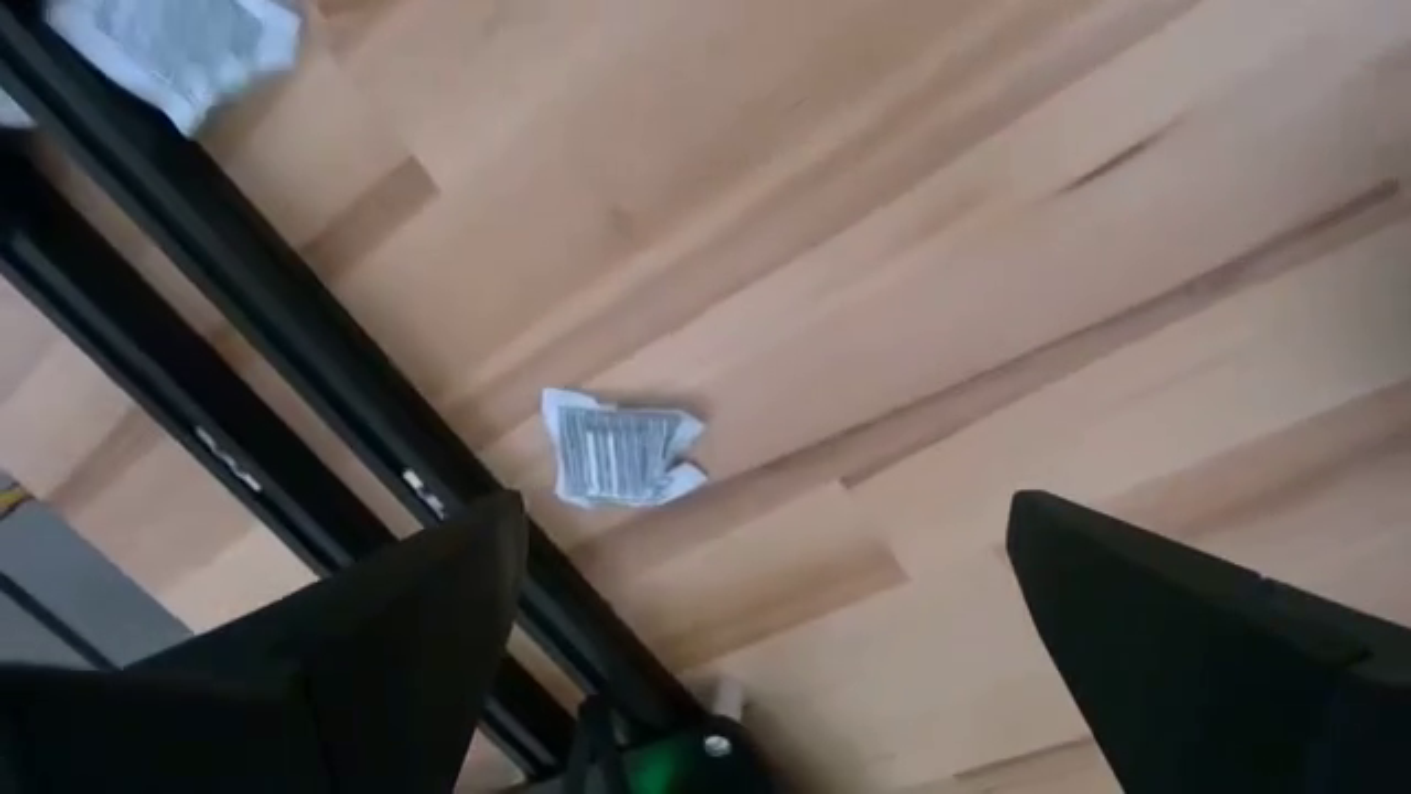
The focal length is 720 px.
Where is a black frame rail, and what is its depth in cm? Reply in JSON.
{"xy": [265, 309], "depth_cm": 21.2}
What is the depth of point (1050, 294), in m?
0.191
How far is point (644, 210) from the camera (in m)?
0.199
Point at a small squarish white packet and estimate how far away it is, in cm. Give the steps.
Position in the image: (622, 448)
Opposite edges: (552, 448), (691, 448)
Span in pixels = 691 - 552 = 139 px
True span ≈ 4.5 cm
Depth = focal length · true span / span in pixels = 720 · 4.5 / 139 = 23.3 cm
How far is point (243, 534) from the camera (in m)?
0.284
